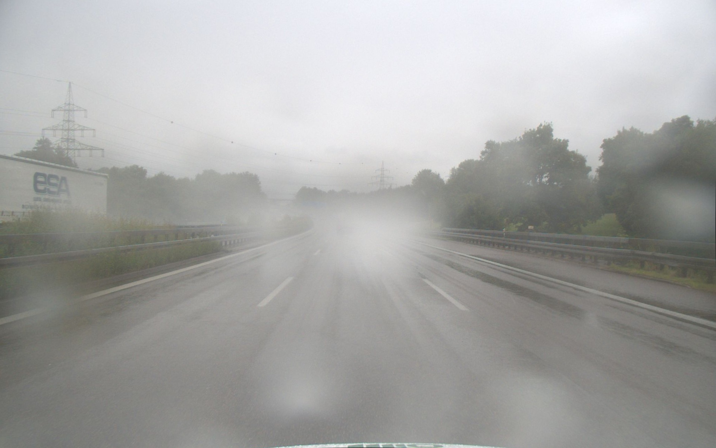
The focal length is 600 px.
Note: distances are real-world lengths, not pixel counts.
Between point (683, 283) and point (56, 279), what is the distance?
1576 centimetres

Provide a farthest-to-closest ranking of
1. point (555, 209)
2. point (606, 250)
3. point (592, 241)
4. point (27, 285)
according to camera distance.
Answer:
point (555, 209) → point (592, 241) → point (606, 250) → point (27, 285)

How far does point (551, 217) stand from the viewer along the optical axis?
53910 millimetres

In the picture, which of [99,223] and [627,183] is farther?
[627,183]

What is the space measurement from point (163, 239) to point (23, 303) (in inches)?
498

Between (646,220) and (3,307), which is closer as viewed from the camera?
(3,307)

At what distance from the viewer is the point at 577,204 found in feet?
167

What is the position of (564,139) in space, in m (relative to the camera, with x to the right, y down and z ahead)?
(17.36, -6.67, 52.02)

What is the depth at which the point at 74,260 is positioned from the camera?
557 inches

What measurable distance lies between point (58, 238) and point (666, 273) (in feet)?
56.9

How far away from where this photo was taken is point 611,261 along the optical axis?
23320 millimetres

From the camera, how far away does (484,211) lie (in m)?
62.3

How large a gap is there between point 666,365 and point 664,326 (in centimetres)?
291

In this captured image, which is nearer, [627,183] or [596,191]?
[596,191]

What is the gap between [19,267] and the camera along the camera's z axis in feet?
39.2

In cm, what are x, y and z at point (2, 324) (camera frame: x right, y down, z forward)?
(-541, 148, 901)

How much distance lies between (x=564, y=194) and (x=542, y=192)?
6.18 feet

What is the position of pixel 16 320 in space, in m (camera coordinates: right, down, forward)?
(-5.36, 1.47, 9.29)

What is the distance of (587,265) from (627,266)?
2128 millimetres

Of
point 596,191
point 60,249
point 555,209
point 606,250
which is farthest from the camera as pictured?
point 555,209

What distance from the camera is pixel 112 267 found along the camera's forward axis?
51.9ft

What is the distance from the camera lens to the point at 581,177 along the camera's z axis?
53094 mm

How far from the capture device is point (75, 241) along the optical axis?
1493 centimetres
